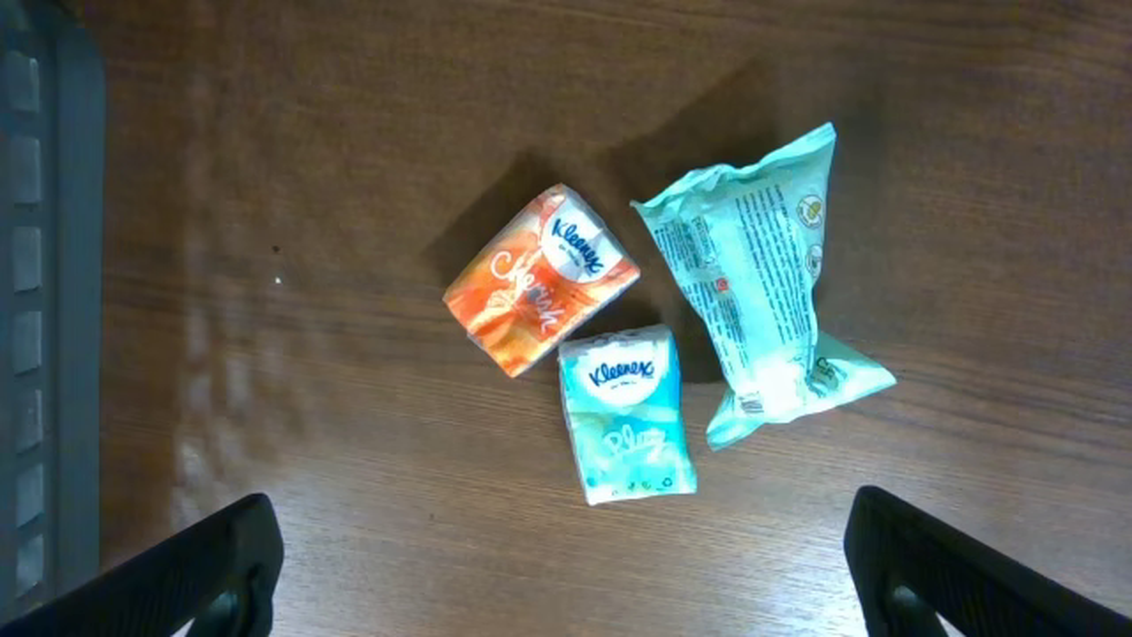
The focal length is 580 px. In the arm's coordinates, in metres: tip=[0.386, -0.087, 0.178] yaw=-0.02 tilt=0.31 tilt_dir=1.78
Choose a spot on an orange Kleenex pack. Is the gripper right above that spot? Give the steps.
Orange Kleenex pack: pixel (552, 268)
Where the gripper would land: (593, 339)
Gap right in the picture ≈ -0.019 m
Gap up in the picture ≈ 0.031 m
Picture right, in the arm's axes = (cos(yaw), sin(yaw)) = (cos(-0.02), sin(-0.02)) = (1.000, -0.020)
Picture up, in the arm's axes = (-sin(yaw), cos(yaw)) = (0.020, 1.000)
Move = gap right × picture right + gap up × picture up = -0.019 × (1.000, -0.020) + 0.031 × (0.020, 1.000) = (-0.018, 0.031) m
Target = tip + move = (0.386, -0.087) + (-0.018, 0.031) = (0.368, -0.056) m
Distance to move = √((-0.018)² + 0.031²) = 0.036 m
Lined up (within 0.02 m)? 0.036 ≥ 0.02, so no
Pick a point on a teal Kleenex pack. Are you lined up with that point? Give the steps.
Teal Kleenex pack: pixel (619, 368)
Where the gripper would land: (593, 339)
Gap right in the picture ≈ 0.011 m
Gap up in the picture ≈ -0.013 m
Picture right, in the arm's axes = (cos(yaw), sin(yaw)) = (cos(-0.02), sin(-0.02)) = (1.000, -0.020)
Picture up, in the arm's axes = (-sin(yaw), cos(yaw)) = (0.020, 1.000)
Move = gap right × picture right + gap up × picture up = 0.011 × (1.000, -0.020) + (-0.013) × (0.020, 1.000) = (0.011, -0.013) m
Target = tip + move = (0.386, -0.087) + (0.011, -0.013) = (0.397, -0.100) m
Distance to move = √(0.011² + (-0.013)²) = 0.017 m
Lined up (within 0.02 m)? 0.017 < 0.02, so yes
